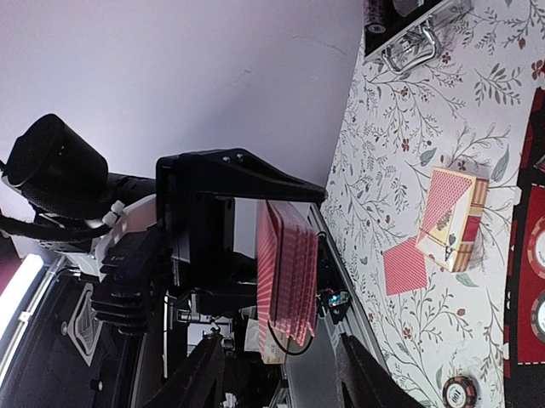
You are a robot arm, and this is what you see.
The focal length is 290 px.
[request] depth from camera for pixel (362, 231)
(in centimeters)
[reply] 45.7cm, roughly.
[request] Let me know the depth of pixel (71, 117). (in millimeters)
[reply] Roughly 535mm.
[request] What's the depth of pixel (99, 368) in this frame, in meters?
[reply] Looks like 3.511m.
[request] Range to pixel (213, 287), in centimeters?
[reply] Roughly 18.4cm from the viewpoint.
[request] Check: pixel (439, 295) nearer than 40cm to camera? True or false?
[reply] true
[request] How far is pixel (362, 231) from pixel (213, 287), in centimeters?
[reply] Best guess: 32.9cm.
